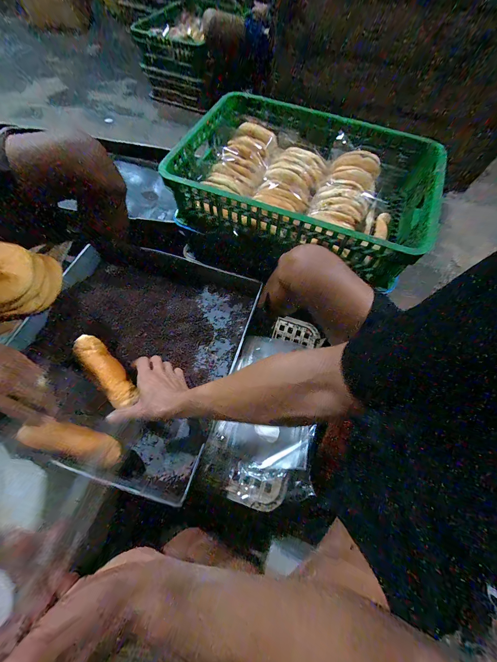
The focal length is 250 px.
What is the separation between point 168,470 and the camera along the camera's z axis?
452 millimetres

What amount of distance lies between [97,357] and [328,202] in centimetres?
61.8

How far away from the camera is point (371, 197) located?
0.64 meters

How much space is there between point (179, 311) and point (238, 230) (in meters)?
0.25

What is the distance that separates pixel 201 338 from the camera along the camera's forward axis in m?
0.58

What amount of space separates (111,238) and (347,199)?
0.59 m

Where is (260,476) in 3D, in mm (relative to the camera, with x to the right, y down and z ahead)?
(22, 263, 441)

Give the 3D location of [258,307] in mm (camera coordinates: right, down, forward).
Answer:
(25, -58, 612)

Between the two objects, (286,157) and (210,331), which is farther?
(286,157)

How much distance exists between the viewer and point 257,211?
21.23 inches

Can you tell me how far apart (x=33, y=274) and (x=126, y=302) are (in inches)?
7.12

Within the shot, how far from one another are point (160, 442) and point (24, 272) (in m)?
0.45

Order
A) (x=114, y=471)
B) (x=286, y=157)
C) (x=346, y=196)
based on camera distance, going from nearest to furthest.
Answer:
1. (x=114, y=471)
2. (x=346, y=196)
3. (x=286, y=157)

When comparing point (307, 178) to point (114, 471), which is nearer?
point (114, 471)

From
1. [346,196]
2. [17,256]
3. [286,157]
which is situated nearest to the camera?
[17,256]

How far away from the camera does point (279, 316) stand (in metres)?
0.61

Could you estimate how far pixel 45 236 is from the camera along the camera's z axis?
0.52m

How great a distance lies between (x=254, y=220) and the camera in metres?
0.56

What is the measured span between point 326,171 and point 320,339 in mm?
481

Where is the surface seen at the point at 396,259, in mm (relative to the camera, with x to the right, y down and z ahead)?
(298, -145, 495)

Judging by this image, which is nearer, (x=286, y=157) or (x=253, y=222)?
(x=253, y=222)

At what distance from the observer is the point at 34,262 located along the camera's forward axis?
0.51 metres

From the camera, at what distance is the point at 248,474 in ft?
1.46
